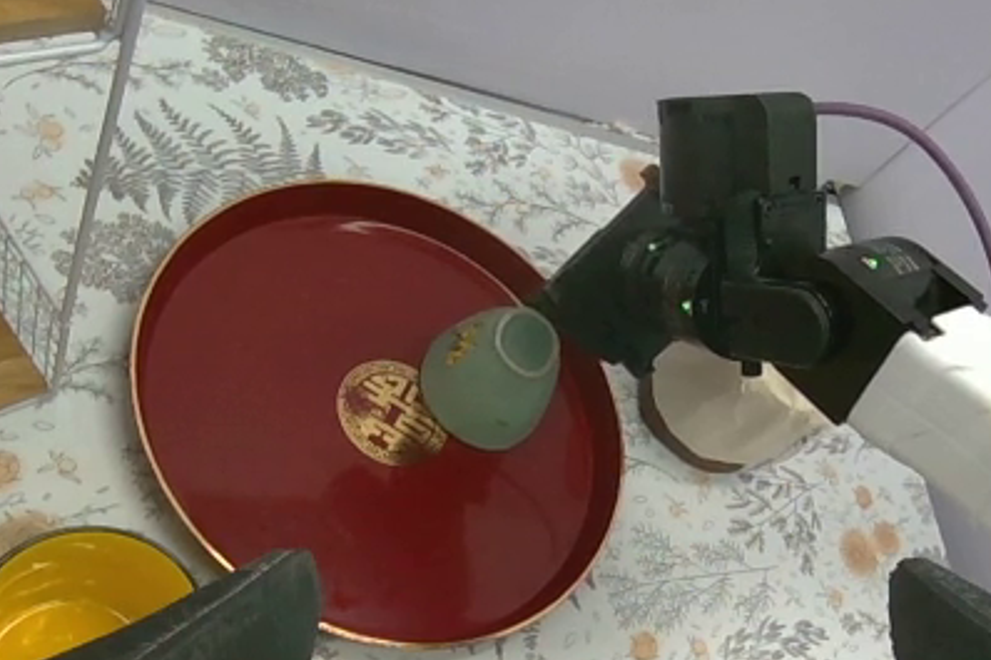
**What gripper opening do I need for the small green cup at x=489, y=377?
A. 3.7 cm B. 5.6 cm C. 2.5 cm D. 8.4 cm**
D

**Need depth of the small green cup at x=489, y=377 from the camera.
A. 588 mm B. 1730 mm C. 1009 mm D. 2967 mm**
A

